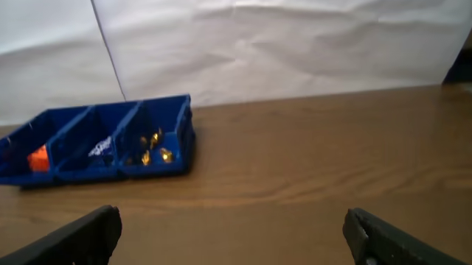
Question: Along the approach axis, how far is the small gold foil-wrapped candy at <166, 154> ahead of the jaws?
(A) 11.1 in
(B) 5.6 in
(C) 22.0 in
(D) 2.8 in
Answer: (A) 11.1 in

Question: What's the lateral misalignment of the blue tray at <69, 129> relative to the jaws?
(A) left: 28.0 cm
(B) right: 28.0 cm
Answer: (A) left: 28.0 cm

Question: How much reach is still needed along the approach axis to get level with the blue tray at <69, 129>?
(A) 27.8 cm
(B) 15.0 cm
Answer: (A) 27.8 cm

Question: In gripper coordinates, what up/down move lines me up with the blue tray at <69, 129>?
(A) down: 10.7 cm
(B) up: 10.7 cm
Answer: (A) down: 10.7 cm

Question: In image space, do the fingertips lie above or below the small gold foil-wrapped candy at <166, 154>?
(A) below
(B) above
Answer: (A) below

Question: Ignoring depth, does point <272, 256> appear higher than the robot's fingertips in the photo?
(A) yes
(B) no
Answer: (B) no

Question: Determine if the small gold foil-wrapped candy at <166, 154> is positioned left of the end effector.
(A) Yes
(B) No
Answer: (A) Yes

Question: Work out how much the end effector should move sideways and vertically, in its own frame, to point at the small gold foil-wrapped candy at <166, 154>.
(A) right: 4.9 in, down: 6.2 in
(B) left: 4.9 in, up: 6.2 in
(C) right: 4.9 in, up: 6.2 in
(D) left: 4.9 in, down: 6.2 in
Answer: (D) left: 4.9 in, down: 6.2 in

